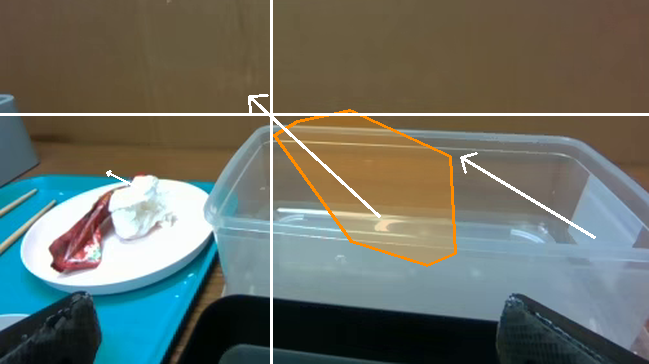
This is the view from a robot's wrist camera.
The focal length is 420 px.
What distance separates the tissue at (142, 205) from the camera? Judging by eye, the tissue at (142, 205) is 41.4 centimetres from the camera.
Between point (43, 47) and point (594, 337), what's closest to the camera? Between point (43, 47) and point (594, 337), the one more in the foreground is point (594, 337).
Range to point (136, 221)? The z-distance from the camera to point (136, 221) is 41.1 centimetres.
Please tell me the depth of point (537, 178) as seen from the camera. Relative to the camera, point (537, 178) sits at a depth of 43.0 centimetres.
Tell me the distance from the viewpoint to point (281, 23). In camera coordinates, point (281, 23) has a depth of 55.2 centimetres.
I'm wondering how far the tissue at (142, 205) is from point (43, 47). Between point (43, 47) and the tissue at (142, 205), the distance is 37.6 centimetres.
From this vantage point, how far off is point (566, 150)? Seen from the camera, point (566, 150) lies at a depth of 40.5 centimetres.
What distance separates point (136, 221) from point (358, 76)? Straight-line distance, point (136, 221) to point (358, 76): 34.5 centimetres.
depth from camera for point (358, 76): The estimated depth of point (358, 76) from the camera is 58.1 centimetres.
